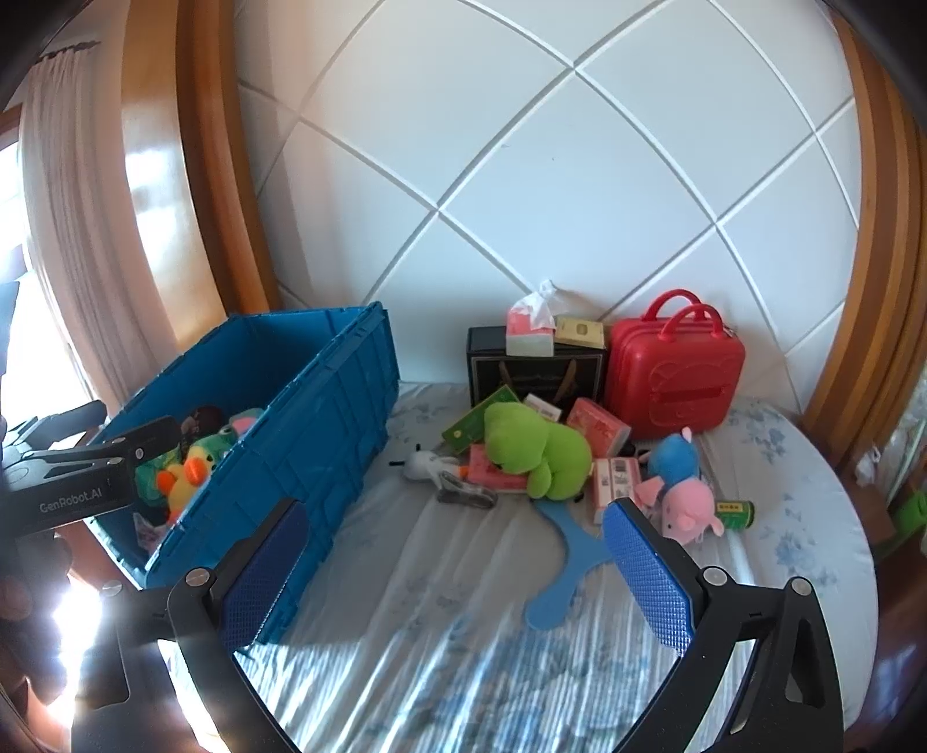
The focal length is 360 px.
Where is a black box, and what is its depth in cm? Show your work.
Pixel: (565, 377)
Edge pixels: (468, 363), (604, 381)
Span in the image = √((604 - 468)² + (381 - 363)²) = 137 px
Real span ≈ 28.4 cm
Depth = focal length · real span / span in the image = 360 · 28.4 / 137 = 74.6 cm
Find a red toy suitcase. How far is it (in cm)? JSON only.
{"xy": [674, 377], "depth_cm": 57.5}
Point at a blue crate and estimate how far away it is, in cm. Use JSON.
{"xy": [323, 372], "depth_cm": 46.7}
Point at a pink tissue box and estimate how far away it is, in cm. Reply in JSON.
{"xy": [603, 430], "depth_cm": 62.6}
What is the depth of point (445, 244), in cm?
72.6
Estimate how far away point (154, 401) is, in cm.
50.7
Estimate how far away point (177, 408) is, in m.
0.562
